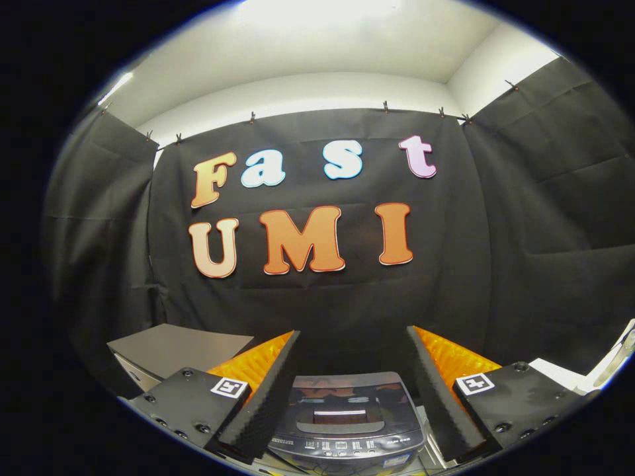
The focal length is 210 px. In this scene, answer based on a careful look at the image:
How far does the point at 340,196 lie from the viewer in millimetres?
954

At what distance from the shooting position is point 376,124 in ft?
3.315

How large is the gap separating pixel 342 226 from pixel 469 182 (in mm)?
769

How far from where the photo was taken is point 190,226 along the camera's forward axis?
1.007 metres

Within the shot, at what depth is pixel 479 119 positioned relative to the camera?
795 mm

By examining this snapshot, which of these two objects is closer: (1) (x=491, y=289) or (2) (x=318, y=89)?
(1) (x=491, y=289)

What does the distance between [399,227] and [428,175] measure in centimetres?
36.3

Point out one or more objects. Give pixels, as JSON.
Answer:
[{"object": "small grey top-loading washing machine", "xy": [349, 416]}]

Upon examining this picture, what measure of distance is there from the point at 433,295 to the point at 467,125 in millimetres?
1226

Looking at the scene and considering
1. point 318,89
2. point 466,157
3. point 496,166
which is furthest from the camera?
point 318,89

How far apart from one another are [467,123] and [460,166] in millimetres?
422

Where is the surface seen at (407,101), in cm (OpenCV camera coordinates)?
(56.0, -110.4, 107.9)

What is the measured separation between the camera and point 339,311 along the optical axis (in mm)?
895

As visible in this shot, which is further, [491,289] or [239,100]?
[239,100]

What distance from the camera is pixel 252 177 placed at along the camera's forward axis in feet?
3.342

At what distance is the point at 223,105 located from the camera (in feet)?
3.863

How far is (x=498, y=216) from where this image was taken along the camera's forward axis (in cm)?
79.3

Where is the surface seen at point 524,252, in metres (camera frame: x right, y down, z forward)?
(0.952, 0.078, 0.635)
